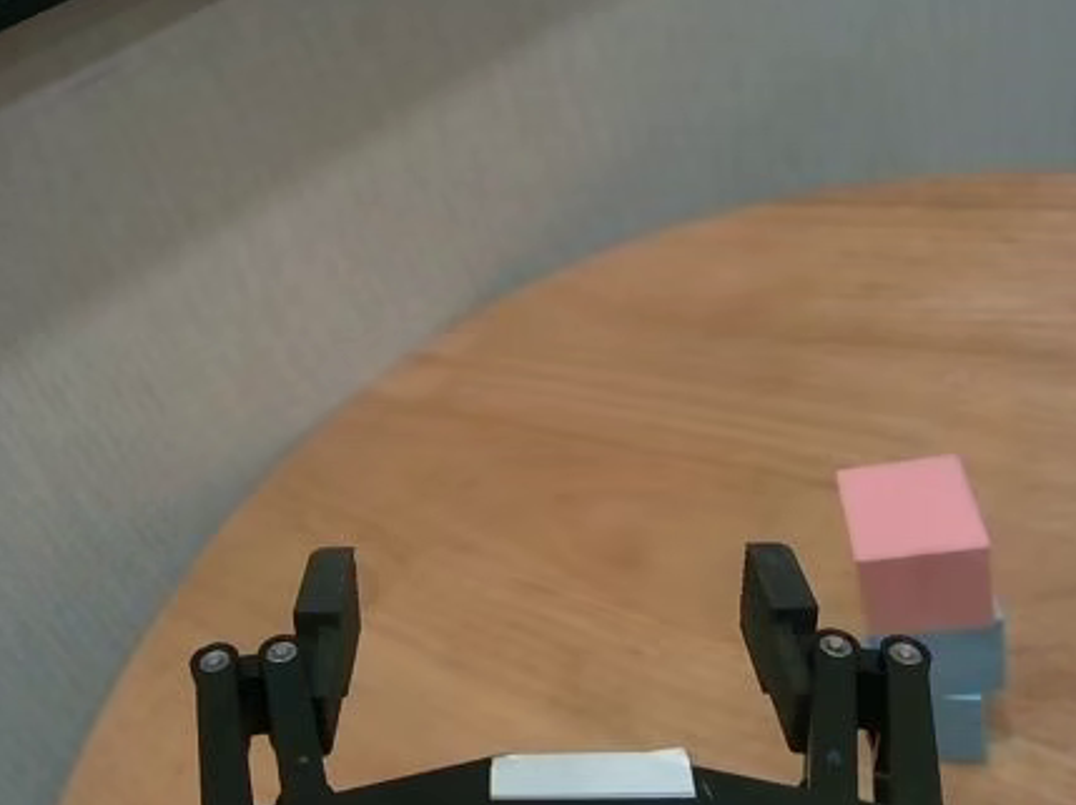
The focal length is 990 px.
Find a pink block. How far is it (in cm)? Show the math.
Position in the image: (919, 542)
Edge pixels: (906, 463), (931, 631)
Span in pixels = √((931 - 906)² + (631 - 463)²) = 170 px
True span ≈ 4.1 cm
Depth = focal length · true span / span in pixels = 990 · 4.1 / 170 = 23.9 cm
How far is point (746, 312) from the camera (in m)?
0.47
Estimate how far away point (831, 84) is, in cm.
71.6
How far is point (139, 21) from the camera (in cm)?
41.1
